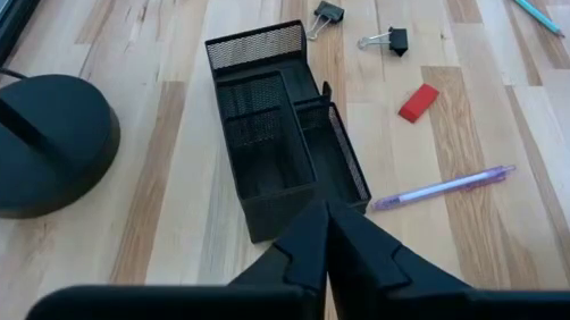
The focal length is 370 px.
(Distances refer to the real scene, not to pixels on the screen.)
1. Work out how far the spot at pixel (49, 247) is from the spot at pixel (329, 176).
About 0.258 meters
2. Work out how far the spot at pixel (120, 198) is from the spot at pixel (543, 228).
About 0.386 meters
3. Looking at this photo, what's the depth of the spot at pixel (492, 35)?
About 0.439 meters
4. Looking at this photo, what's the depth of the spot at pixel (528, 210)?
About 0.330 meters
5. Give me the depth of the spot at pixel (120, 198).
About 0.347 meters
